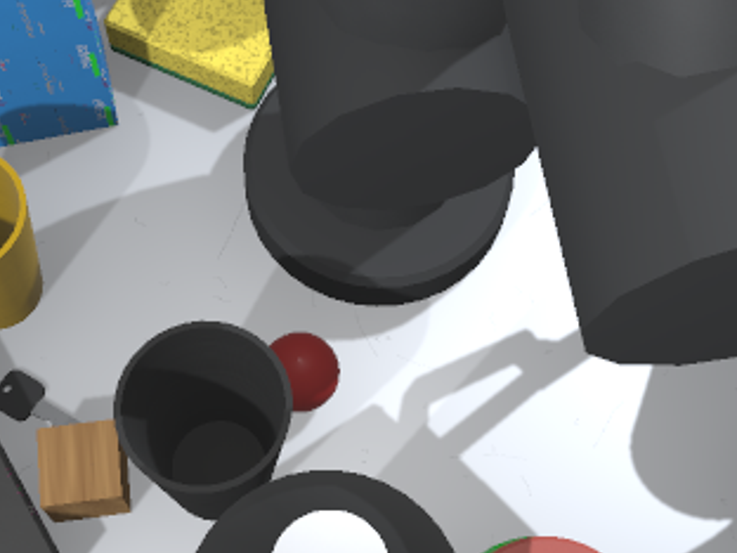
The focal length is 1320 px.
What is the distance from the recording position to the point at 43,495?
608 millimetres

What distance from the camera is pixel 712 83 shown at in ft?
1.109

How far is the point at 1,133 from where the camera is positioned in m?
0.699

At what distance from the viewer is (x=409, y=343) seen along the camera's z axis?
0.682 m

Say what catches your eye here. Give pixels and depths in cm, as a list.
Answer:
- sponge (194,27): 71.2 cm
- key (27,400): 65.8 cm
